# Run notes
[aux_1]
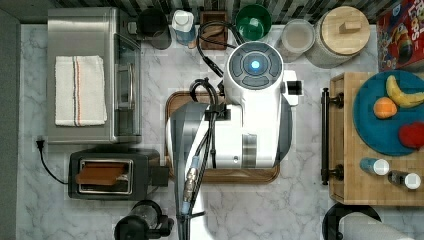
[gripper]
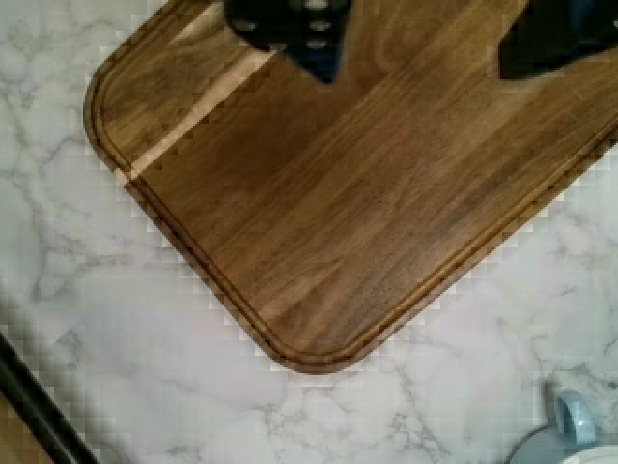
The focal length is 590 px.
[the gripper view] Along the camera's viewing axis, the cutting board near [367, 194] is 45.7 centimeters out.
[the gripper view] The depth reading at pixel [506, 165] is 45.2 centimeters.
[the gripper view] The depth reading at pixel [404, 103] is 45.9 centimeters.
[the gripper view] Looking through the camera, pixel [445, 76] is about 45.8 centimeters away.
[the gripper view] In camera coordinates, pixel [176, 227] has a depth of 47.1 centimeters.
